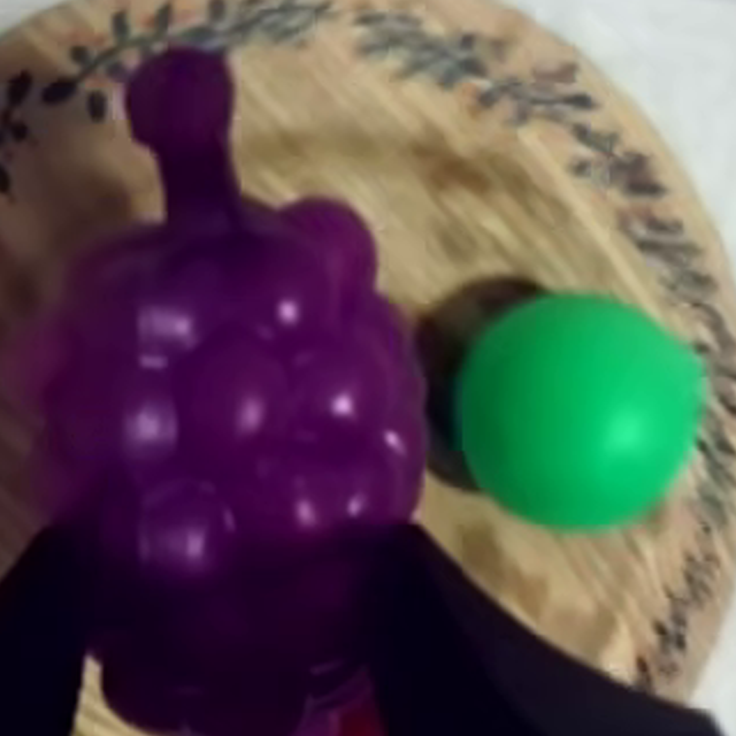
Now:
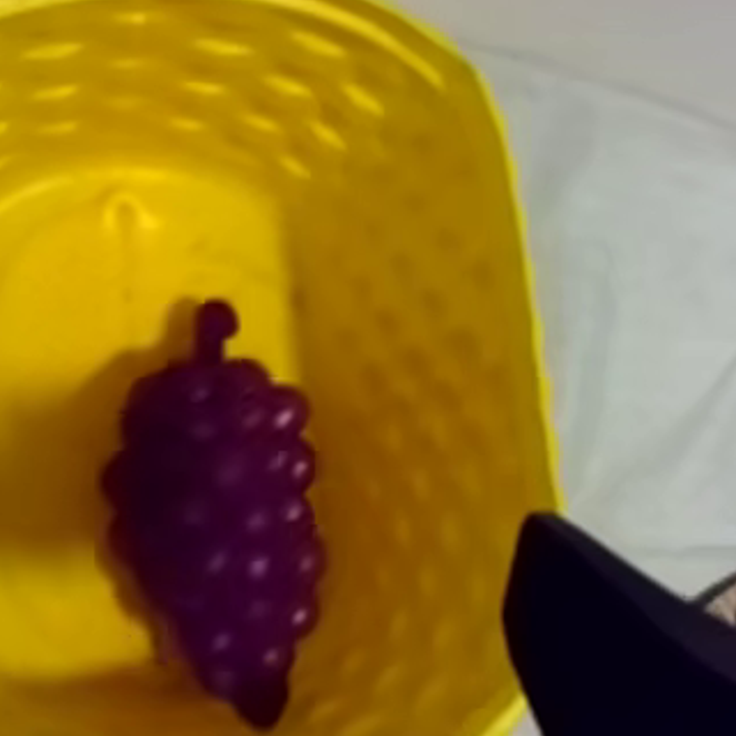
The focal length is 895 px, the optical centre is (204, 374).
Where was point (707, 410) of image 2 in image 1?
out of view
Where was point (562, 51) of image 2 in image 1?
out of view
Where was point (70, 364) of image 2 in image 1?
out of view
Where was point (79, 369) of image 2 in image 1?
out of view
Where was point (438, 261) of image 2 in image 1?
out of view
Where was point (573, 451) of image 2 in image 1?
out of view
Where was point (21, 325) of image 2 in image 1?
out of view
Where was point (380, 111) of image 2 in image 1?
out of view
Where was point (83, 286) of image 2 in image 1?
out of view
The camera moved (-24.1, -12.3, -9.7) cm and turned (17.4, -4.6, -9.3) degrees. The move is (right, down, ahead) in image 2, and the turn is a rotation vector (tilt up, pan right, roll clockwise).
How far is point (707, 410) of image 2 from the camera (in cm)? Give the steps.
Same point in image 1: out of view, so can't triangulate
Depth by eye ~ 35.6 cm
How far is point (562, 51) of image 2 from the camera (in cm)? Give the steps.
Same point in image 1: out of view, so can't triangulate
Depth by eye ~ 37.7 cm
